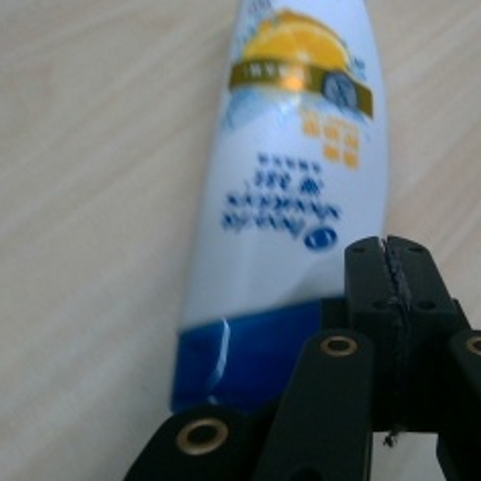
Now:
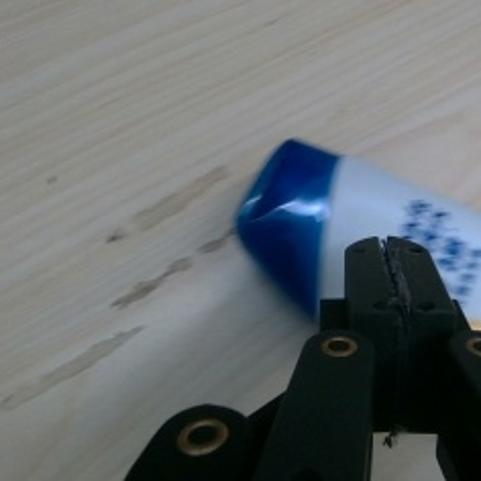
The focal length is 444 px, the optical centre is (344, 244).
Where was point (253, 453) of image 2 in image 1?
on the gripper
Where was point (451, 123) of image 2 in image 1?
[125, 18]
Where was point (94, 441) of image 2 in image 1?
out of view
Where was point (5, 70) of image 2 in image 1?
out of view
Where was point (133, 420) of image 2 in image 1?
out of view
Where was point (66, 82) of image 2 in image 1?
out of view
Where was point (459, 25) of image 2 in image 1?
out of view
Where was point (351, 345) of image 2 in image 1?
on the gripper
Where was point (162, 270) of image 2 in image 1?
out of view
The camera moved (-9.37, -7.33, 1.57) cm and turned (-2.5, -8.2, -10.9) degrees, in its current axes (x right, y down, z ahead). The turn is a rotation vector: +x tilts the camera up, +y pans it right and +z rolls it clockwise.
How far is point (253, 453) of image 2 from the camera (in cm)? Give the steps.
Match in image 1: it moves with the camera, so can't triangulate
Depth ~ 5.8 cm
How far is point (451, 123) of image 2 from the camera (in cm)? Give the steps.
Match in image 1: (125, 18)
Lens distortion: small
Corrected for the turn = (125, 18) rotated by (2.5, 8.2, 10.9) degrees = (241, -25)
Shift in x = 241 - 451 = -210 px
Pixels from centre = 241 - 344 = -103 px
Depth = (focal length * move right - pixels from centre * move ahead) / shift = (444 * (-9.37) - (-103) * 1.57) / (-210) = (-4160.28 - (-161.71)) / (-210) = -3998.57 / (-210) = 19.0 cm
